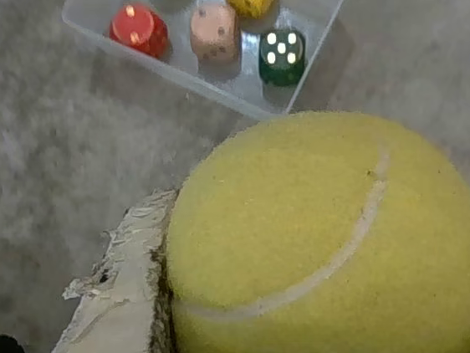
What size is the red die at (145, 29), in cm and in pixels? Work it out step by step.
True span ≈ 6.2 cm
Opposite edges: (114, 16), (168, 39)
Span in pixels = √((168 - 114)² + (39 - 16)²) = 59 px
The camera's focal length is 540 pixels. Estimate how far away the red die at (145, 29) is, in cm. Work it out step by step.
Depth = focal length × true span / span in pixels = 540 × 6.2 / 59 = 56.7 cm
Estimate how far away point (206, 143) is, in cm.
63.1
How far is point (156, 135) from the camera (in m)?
0.635
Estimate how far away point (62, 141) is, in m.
0.640
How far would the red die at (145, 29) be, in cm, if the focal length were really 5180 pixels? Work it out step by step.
Depth = focal length × true span / span in pixels = 5180 × 6.2 / 59 = 544.3 cm
